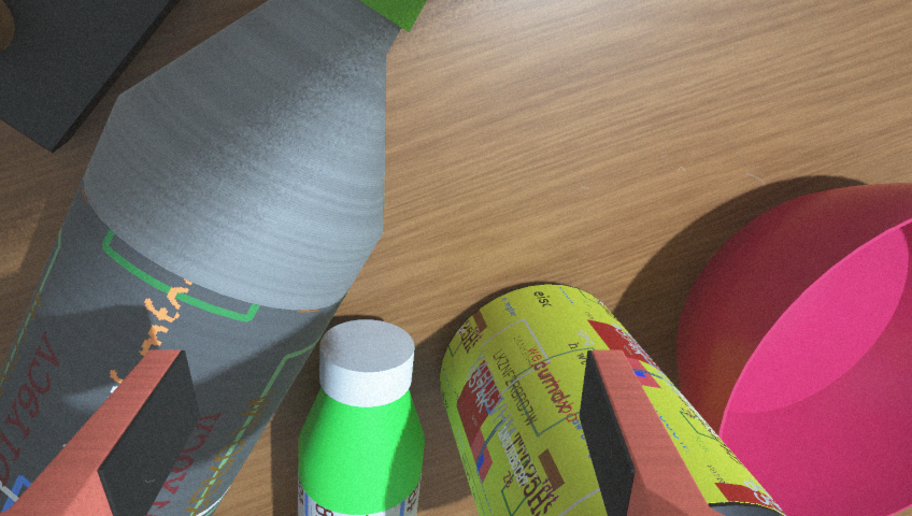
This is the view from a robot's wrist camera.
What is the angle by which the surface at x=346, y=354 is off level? about 90 degrees
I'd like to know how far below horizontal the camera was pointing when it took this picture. about 61 degrees
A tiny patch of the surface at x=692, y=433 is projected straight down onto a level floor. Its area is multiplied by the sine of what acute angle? about 0 degrees
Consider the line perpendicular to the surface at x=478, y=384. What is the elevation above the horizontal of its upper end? about 0 degrees
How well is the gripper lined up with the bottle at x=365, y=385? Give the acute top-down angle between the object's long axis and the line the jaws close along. about 84 degrees
